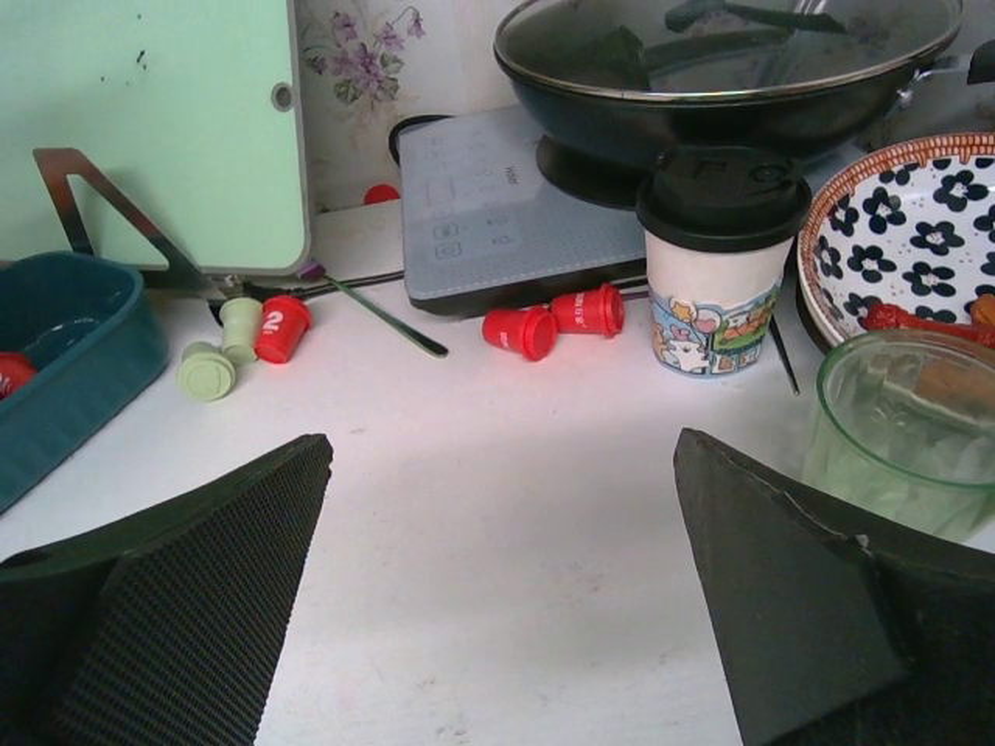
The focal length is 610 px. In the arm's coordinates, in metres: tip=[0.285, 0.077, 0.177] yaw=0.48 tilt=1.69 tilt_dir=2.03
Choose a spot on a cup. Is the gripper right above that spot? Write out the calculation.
Cup: pixel (723, 210)
Spot straight below the gripper: (555, 698)
Gap right in the image ≈ 0.106 m
Gap up in the image ≈ 0.173 m
Image right, in the arm's axes = (cos(yaw), sin(yaw)) = (cos(0.48), sin(0.48)) = (0.887, 0.462)
Image up, in the arm's axes = (-sin(yaw), cos(yaw)) = (-0.462, 0.887)
Move = gap right × image right + gap up × image up = 0.106 × (0.887, 0.462) + 0.173 × (-0.462, 0.887) = (0.014, 0.202) m
Goal = tip + move = (0.285, 0.077) + (0.014, 0.202) = (0.299, 0.279) m
Distance to move = √(0.014² + 0.202²) = 0.202 m
Lined up (within 0.02 m)? 0.202 ≥ 0.02, so no
